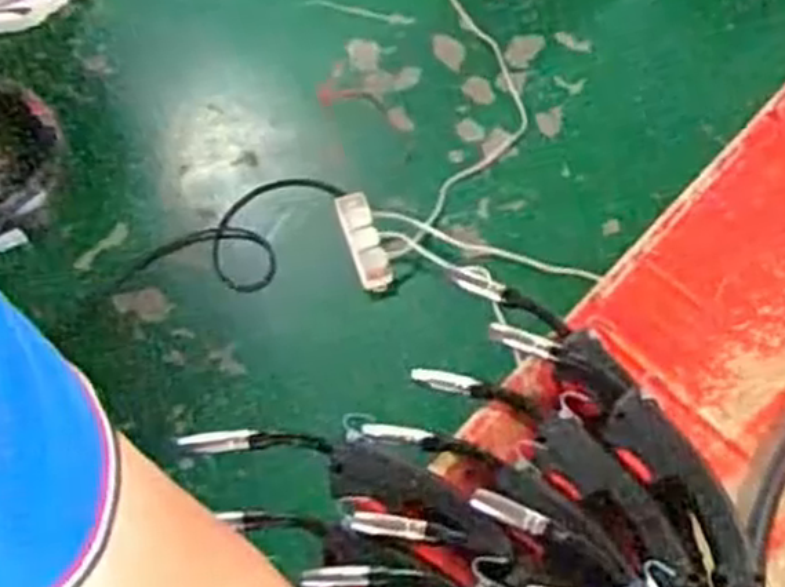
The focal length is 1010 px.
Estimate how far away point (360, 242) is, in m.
1.68
